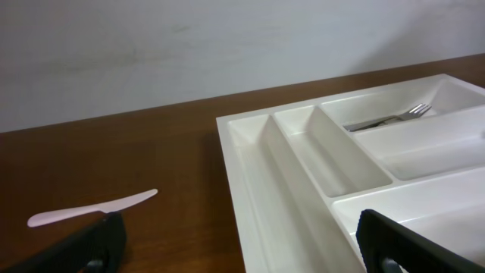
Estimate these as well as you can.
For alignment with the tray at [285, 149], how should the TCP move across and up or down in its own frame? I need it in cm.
In the gripper frame, pointing the fingers straight at the tray at [285, 149] calls for a shift of 5.9cm to the right and 9.7cm down.

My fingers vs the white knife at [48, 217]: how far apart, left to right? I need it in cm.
The horizontal offset in the image from the tool tip to the white knife at [48, 217] is 27.2cm to the left.

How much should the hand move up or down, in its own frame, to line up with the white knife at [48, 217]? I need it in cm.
In the tool frame, the vertical correction needed to align with the white knife at [48, 217] is 17.7cm down.

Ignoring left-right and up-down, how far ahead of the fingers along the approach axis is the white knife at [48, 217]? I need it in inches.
The along-axis distance from the fingertips to the white knife at [48, 217] works out to 7.2in.

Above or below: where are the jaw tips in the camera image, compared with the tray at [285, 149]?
In the camera image, the jaw tips are below the tray at [285, 149].

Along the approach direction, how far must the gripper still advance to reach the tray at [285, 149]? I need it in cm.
The forward offset of the tray at [285, 149] from the gripper's fingertips along the tool axis is 23.6cm.

